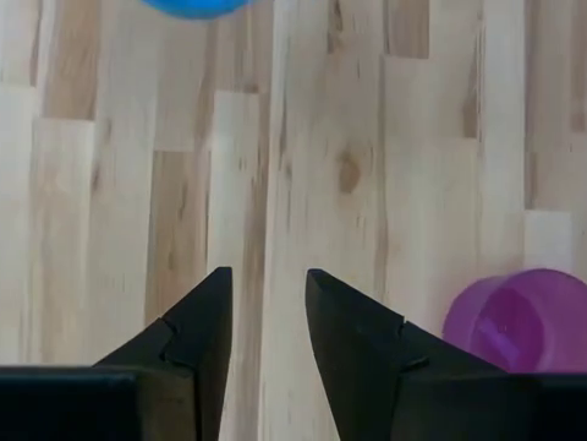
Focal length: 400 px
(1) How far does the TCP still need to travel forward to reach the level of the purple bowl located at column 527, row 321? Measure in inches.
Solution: 7.2
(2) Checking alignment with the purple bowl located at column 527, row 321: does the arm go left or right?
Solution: right
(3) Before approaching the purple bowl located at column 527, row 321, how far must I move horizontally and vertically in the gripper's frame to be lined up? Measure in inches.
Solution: right 9.2, down 5.2
